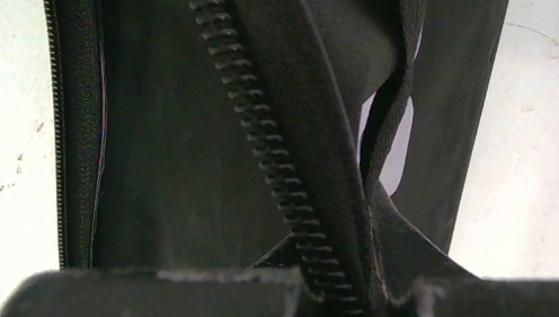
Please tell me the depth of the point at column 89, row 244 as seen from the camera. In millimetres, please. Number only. 234
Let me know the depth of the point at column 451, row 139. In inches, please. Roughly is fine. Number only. 9
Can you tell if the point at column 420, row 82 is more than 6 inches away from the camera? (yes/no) yes
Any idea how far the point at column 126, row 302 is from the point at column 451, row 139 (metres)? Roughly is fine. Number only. 0.21
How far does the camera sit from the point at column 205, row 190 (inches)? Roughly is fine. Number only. 9
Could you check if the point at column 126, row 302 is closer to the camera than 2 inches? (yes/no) yes
